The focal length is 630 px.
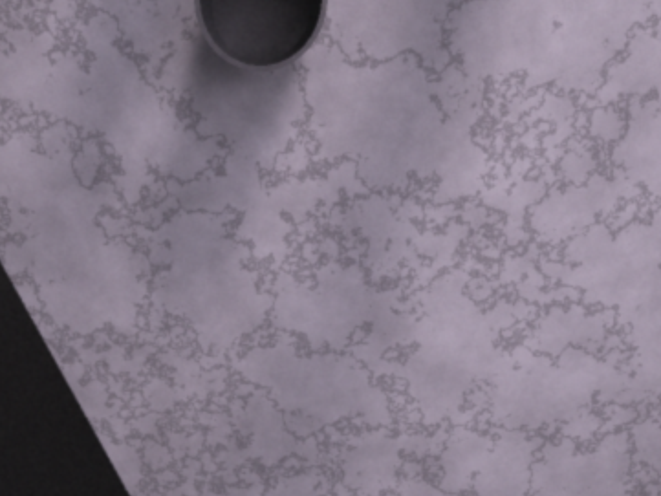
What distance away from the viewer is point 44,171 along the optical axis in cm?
46.0

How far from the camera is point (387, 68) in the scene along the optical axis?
1.532 ft

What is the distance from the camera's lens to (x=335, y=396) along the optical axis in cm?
54.3

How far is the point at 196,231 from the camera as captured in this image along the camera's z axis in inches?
19.15

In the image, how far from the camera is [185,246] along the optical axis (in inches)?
19.25

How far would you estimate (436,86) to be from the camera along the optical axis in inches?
18.68

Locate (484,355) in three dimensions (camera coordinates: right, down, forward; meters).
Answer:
(0.128, 0.092, 0.545)

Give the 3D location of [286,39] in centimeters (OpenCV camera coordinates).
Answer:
(-3.2, -14.1, 45.0)

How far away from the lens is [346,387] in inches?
21.31

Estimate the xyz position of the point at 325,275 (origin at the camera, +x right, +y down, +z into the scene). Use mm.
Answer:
(-5, 23, 508)

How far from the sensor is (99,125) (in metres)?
0.456

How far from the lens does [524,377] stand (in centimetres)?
55.5
